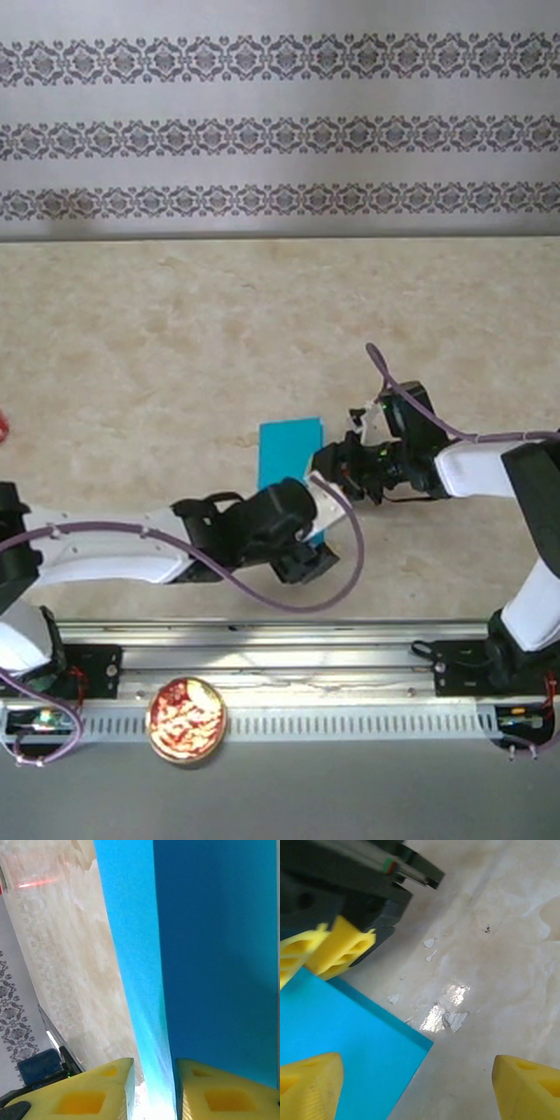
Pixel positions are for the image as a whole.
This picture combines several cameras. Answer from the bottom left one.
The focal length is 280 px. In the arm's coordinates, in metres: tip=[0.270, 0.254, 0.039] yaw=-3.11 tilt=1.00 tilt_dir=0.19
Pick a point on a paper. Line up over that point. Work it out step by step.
Paper: at (210, 934)
Going straight down, the gripper lands at: (219, 1035)
Offset right in the image ≈ 0.002 m
Offset up in the image ≈ 0.048 m
Image right, in the arm's axes = (cos(yaw), sin(yaw)) = (cos(-3.11), sin(-3.11)) = (-1.000, -0.032)
Image up, in the arm's axes = (-sin(yaw), cos(yaw)) = (0.032, -1.000)
Move = offset right * image right + offset up * image up = 0.002 * (-1.000, -0.032) + 0.048 * (0.032, -1.000) = (0.000, -0.048) m
Goal = tip + move = (0.270, 0.254) + (0.000, -0.048) = (0.270, 0.206) m
Length of the move = sqrt(0.000^2 + (-0.048)^2) = 0.048 m
Lined up to begin with (within 0.02 m)? 0.048 >= 0.02, so no
